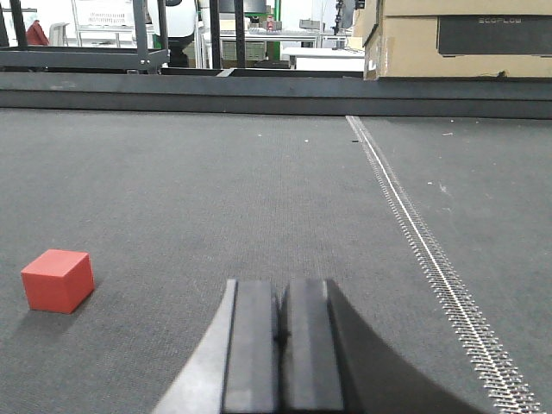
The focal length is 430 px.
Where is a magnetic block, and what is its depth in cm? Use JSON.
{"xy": [58, 280], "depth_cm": 31.8}
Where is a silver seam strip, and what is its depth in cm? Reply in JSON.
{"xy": [423, 237], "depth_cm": 44.6}
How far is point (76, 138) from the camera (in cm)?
76.6
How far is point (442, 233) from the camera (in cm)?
45.4
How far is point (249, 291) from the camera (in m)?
0.104
